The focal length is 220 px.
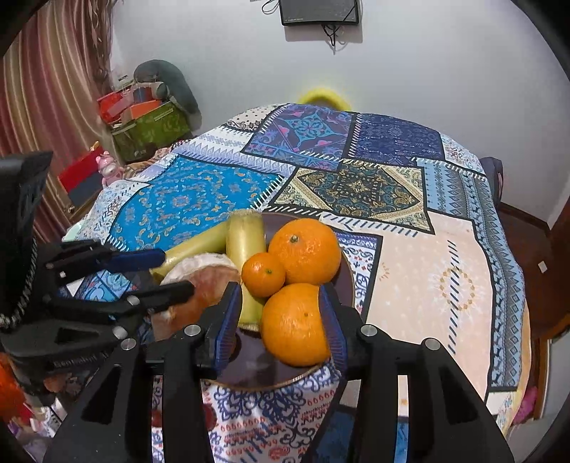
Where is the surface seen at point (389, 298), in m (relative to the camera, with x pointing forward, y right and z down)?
(0.199, 0.114, 0.064)

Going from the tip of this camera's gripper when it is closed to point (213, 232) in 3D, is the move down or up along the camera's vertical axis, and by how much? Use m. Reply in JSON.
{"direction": "up", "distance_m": 0.040}

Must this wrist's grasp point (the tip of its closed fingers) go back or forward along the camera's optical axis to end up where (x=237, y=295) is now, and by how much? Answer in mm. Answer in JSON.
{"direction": "back", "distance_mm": 21}

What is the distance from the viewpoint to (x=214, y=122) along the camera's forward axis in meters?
1.417

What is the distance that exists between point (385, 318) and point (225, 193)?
290 mm

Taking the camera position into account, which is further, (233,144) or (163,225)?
(233,144)

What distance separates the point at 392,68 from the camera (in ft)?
2.564

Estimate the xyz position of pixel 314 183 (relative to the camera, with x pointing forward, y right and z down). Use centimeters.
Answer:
(36.4, 6.2, -8.9)

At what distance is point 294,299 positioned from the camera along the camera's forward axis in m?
0.151

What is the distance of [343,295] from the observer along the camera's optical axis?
0.628 ft

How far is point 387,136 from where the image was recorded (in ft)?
1.352

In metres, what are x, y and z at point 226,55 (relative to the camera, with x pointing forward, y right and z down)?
(1.006, -0.326, -1.129)

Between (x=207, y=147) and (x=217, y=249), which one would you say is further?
(x=207, y=147)

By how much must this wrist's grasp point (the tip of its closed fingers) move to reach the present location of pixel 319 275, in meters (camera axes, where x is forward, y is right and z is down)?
(0.050, 0.033, -0.004)

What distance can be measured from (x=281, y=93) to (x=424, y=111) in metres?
0.844

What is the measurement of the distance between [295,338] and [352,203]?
0.239 meters

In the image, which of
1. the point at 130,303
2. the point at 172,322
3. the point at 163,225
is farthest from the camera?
the point at 163,225

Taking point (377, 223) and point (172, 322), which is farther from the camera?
point (377, 223)

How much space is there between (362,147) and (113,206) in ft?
1.665

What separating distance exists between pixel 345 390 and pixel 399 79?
1305 millimetres

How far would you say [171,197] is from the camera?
0.339 m

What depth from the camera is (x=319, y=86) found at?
102.2cm

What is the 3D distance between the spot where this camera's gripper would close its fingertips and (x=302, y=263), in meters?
0.054

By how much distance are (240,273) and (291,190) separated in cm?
21.5

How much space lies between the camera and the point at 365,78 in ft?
2.913

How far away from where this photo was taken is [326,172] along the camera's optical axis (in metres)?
0.385

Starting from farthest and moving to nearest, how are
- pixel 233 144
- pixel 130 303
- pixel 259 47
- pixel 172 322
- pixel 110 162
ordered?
pixel 259 47 > pixel 110 162 > pixel 233 144 > pixel 172 322 > pixel 130 303
